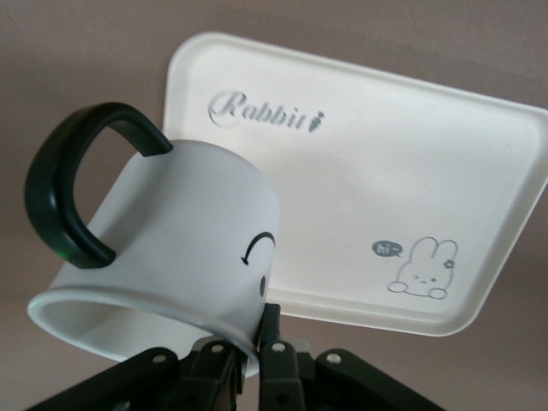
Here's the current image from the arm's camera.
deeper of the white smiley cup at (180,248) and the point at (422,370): The point at (422,370).
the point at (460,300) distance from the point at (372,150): 18 centimeters.
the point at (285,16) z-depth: 23 centimeters.
